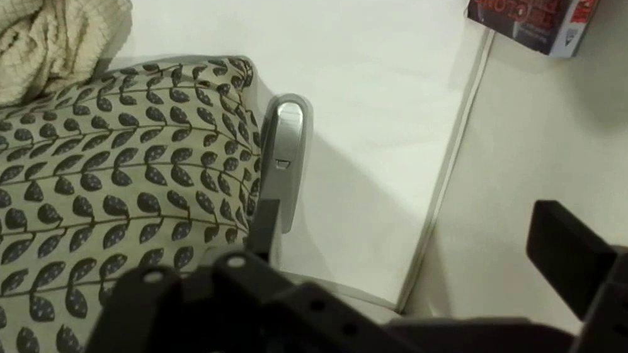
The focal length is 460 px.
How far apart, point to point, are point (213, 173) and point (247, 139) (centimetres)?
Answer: Best guess: 6.3 centimetres.
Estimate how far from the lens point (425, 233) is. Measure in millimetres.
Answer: Roughly 581 millimetres.
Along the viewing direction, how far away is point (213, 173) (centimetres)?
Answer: 36.8 centimetres or so.
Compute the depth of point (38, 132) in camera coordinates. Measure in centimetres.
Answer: Roughly 36.5 centimetres.
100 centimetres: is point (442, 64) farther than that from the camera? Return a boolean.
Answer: false
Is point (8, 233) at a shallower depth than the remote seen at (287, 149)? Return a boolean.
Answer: true
